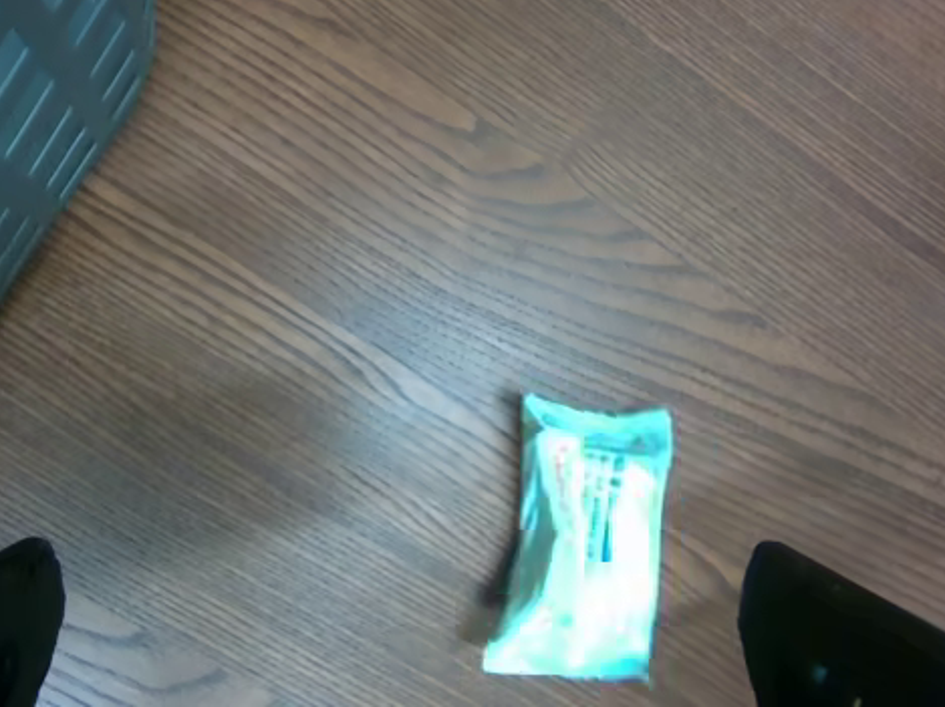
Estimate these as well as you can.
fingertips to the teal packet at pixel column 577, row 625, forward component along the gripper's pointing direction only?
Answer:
14.1 centimetres or so.
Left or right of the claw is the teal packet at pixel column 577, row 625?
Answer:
Easy: right.
